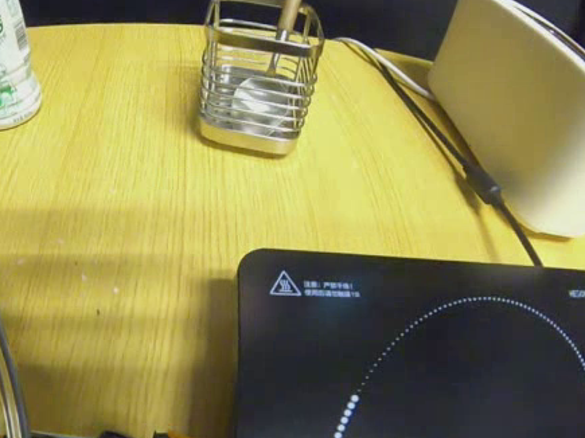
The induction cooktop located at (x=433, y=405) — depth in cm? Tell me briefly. In this image, the depth of the induction cooktop located at (x=433, y=405) is roughly 17.2 cm.
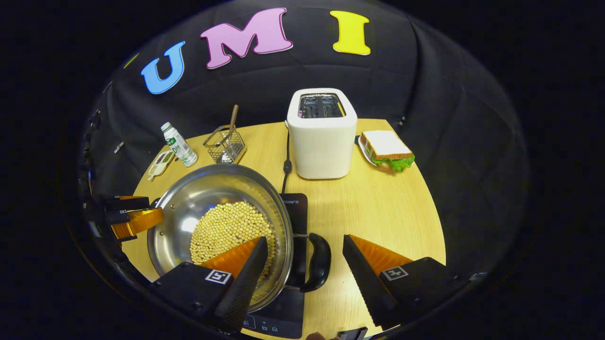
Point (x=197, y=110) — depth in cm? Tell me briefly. In this image, the depth of point (x=197, y=110) is roughly 56.6 cm.
